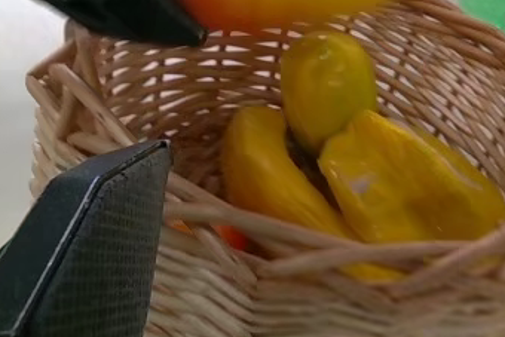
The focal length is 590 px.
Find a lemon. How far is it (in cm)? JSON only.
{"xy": [326, 85], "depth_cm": 27.3}
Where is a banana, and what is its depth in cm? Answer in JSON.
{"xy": [271, 172], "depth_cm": 25.2}
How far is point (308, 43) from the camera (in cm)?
27.9
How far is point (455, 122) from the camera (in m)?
0.298
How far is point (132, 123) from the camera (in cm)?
26.3
